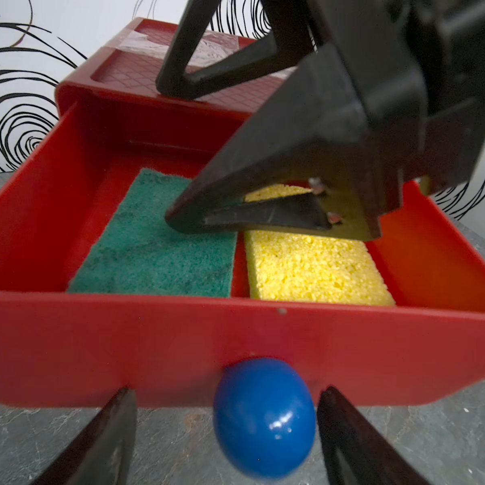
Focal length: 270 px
Please indicate whether the yellow sponge is to the left or right of the robot's gripper in the image.
=> Right
Moving the yellow sponge toward the blue knob: up or down, as seen in the picture?
=> Down
Seen from the camera, does the yellow sponge have to move closer or farther to get over to the blue knob?
=> Closer
